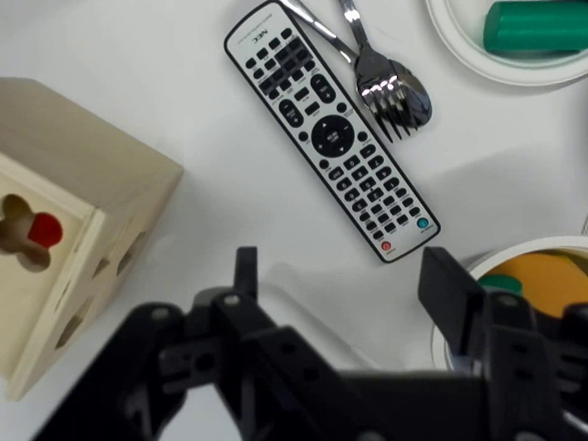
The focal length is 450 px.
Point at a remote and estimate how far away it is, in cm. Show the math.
Location: (333, 134)
Edges: (302, 154), (359, 112)
Span in pixels = √((359 - 302)² + (154 - 112)²) = 71 px
Physical span ≈ 4.8 cm
Depth = focal length · physical span / span in pixels = 450 · 4.8 / 71 = 30.4 cm
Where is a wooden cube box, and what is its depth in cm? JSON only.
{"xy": [14, 215], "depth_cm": 24.8}
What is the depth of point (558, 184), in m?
0.326
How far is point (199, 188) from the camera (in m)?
0.355
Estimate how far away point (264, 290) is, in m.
0.253
